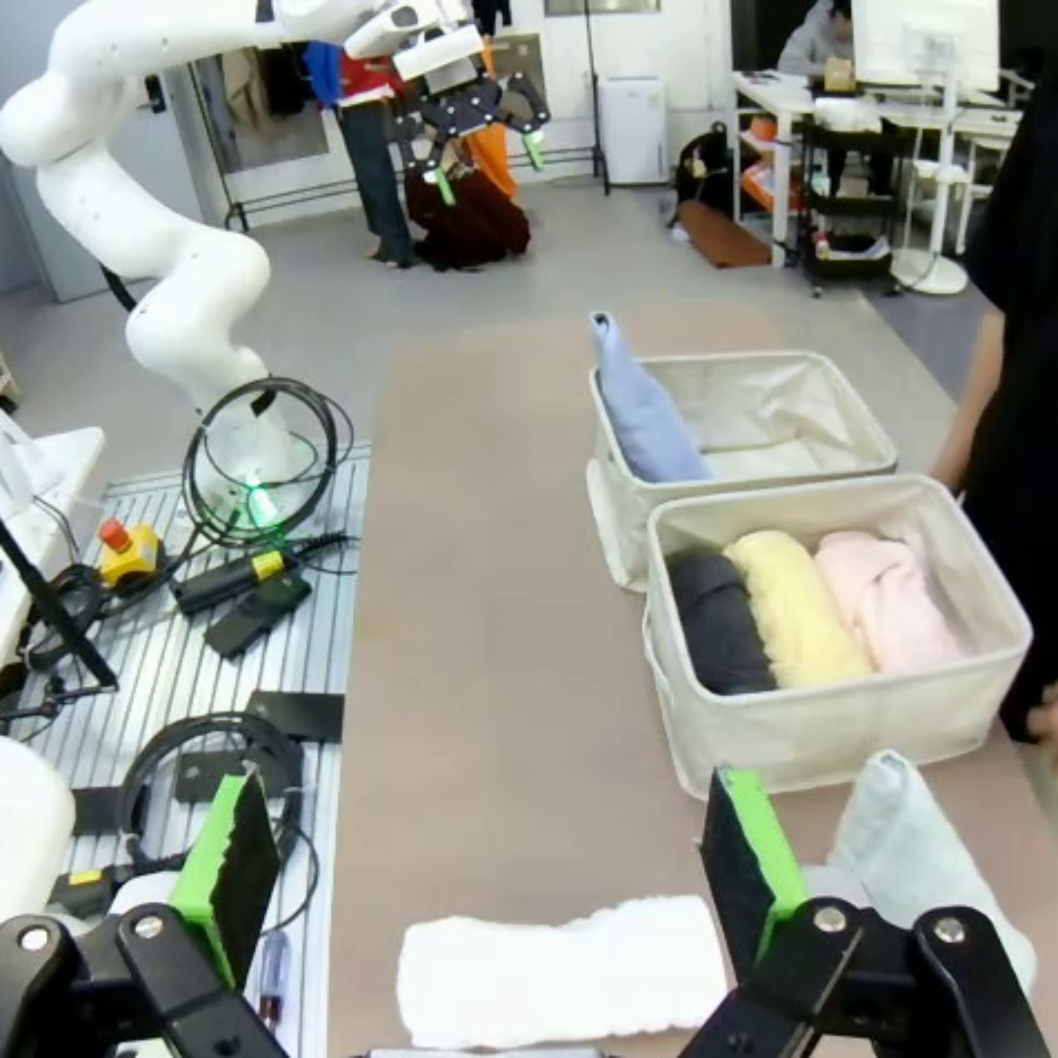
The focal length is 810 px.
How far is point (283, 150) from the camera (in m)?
4.131
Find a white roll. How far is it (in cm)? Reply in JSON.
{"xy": [563, 974], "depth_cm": 47.1}
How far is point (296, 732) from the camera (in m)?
0.881
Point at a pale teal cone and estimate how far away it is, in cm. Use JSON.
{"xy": [905, 856], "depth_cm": 40.6}
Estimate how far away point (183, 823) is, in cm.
81.4
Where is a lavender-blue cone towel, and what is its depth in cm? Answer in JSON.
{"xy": [641, 410], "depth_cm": 78.9}
